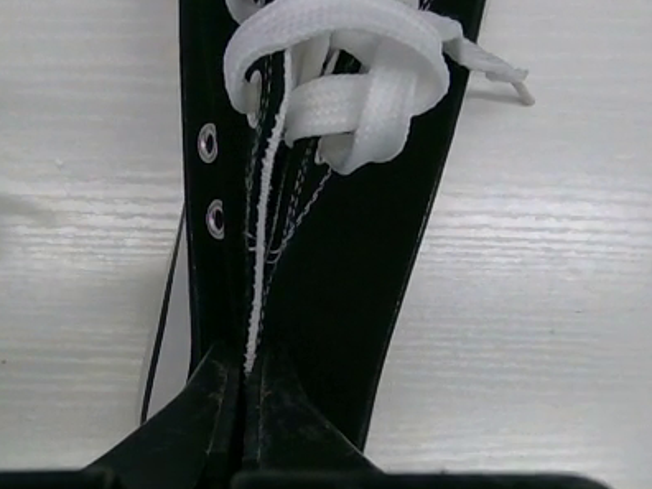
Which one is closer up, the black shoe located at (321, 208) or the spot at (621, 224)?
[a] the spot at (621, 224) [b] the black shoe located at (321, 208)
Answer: b
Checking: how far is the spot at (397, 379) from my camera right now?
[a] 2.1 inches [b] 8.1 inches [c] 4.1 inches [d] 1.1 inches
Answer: b
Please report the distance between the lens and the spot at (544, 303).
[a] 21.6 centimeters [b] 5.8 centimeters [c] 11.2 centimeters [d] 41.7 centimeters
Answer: a
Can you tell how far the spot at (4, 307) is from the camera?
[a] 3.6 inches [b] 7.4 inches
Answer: b
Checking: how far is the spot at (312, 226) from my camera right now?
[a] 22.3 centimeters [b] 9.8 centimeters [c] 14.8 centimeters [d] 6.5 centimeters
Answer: c
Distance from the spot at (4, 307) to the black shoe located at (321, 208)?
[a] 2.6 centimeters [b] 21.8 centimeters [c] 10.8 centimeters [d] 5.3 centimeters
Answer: c
